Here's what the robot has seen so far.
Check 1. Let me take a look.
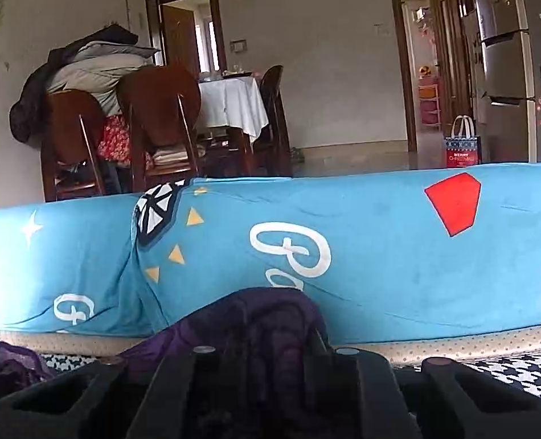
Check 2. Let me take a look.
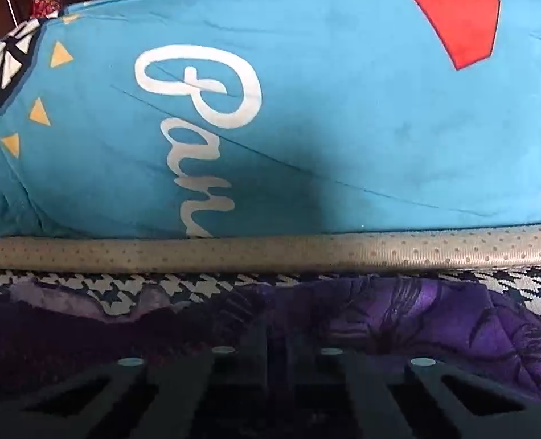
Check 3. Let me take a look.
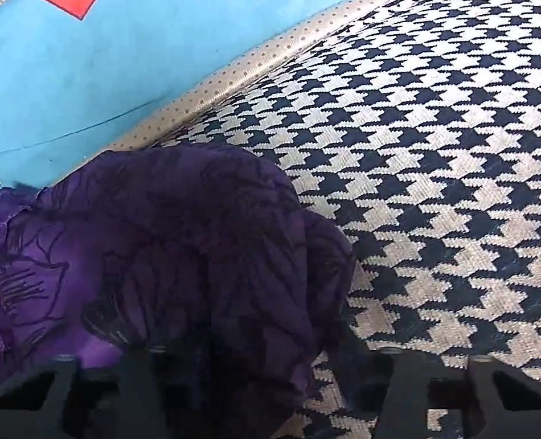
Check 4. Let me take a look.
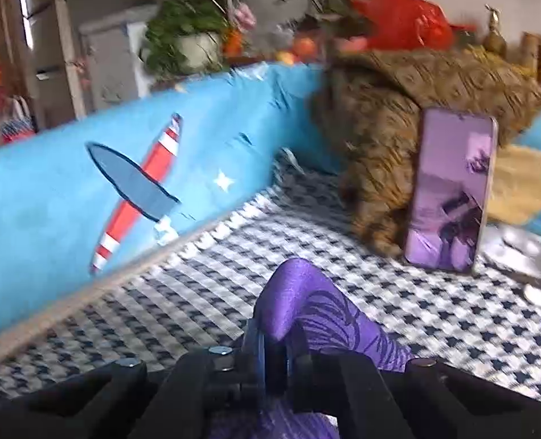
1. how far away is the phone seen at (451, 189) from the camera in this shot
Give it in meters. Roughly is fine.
0.4
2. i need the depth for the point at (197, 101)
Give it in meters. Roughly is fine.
0.5
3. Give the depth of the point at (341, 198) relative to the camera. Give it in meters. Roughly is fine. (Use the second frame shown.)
0.3
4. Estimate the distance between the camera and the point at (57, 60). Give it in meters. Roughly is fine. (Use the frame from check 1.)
1.5
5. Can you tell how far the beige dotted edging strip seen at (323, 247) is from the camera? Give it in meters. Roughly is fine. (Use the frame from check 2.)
0.3
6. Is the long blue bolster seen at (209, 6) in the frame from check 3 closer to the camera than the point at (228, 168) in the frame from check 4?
yes
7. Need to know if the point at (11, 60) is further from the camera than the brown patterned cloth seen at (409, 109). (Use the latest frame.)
yes
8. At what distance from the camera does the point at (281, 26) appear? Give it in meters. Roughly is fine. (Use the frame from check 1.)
3.8
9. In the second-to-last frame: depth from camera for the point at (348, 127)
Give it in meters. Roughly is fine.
0.2
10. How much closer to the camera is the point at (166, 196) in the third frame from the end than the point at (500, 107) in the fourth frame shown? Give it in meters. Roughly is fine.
0.1
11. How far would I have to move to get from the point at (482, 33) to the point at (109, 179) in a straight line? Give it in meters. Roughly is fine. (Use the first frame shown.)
2.3
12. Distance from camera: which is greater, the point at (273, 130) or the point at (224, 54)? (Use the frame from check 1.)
point at (224, 54)
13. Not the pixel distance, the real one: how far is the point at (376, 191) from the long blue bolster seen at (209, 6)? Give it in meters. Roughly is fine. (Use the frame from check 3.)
0.2
